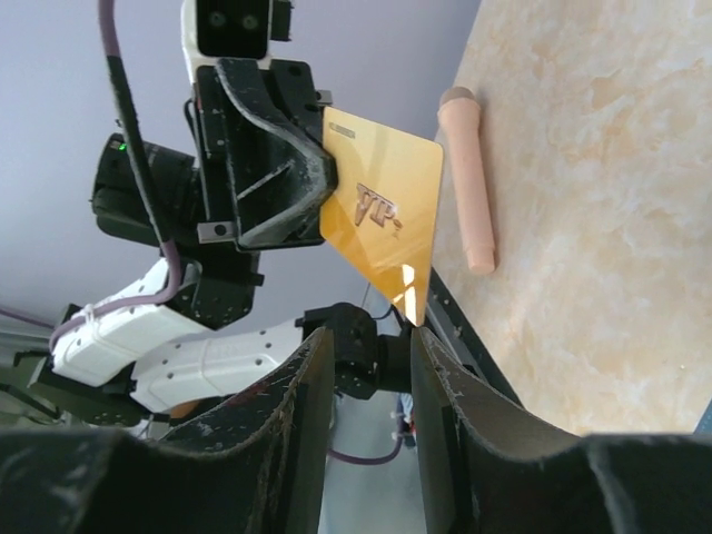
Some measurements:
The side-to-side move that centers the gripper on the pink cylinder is 9.2 cm right.
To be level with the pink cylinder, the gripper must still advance 31.7 cm.
